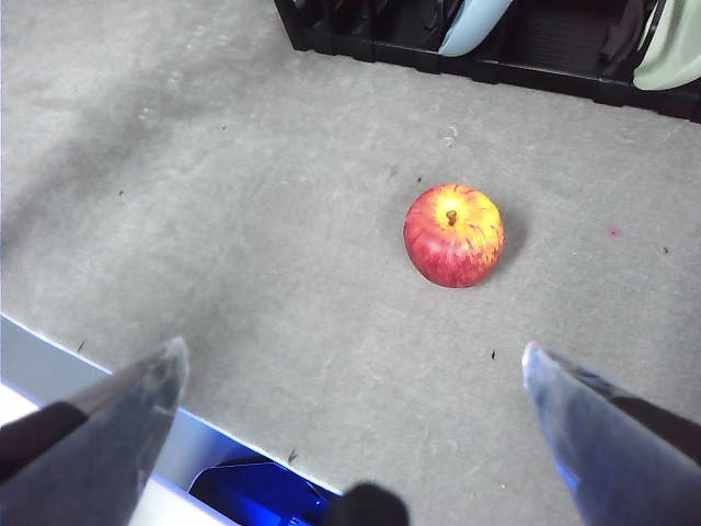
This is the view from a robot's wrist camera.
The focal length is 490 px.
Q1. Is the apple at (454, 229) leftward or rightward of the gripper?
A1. The answer is right.

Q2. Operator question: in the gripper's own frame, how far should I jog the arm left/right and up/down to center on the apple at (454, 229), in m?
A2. It's 0.066 metres right and 0.030 metres down in the gripper's frame.

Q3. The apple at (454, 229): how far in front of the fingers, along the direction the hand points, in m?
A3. That'd be 0.209 metres.

